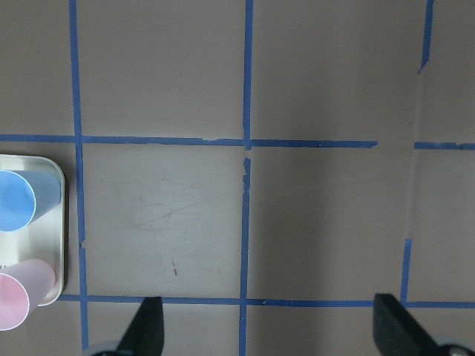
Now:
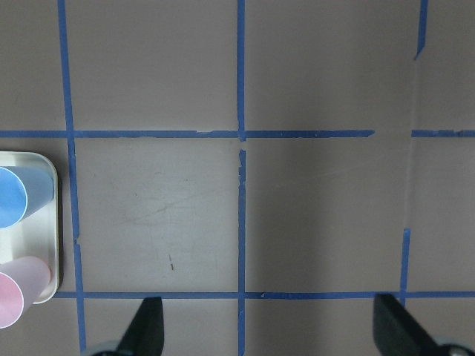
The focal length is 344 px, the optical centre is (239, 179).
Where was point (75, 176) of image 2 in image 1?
[82, 180]
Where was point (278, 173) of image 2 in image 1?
[282, 182]
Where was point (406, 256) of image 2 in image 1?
[407, 266]
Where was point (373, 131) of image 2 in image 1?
[377, 142]
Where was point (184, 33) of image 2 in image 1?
[192, 42]
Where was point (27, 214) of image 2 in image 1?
[34, 218]
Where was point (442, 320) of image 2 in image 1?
[442, 331]
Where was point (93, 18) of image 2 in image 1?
[104, 26]
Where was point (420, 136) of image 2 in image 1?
[423, 148]
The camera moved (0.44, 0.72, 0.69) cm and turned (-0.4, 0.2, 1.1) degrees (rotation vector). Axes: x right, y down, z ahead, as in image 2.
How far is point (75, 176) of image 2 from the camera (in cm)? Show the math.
Same point in image 1: (82, 180)
Lens distortion: small
Without the rotation = (82, 180) rotated by (0.4, -0.2, -1.1) degrees = (81, 181)
Shift in x = 81 − 75 = 6 px, too small to triangulate
Depth ≈ 48.9 cm
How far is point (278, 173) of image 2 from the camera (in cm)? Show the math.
Same point in image 1: (282, 182)
Lens distortion: small
Without the rotation = (282, 182) rotated by (0.4, -0.2, -1.1) degrees = (281, 179)
Shift in y = 179 − 173 = 6 px, too small to triangulate
Depth ≈ 48.8 cm
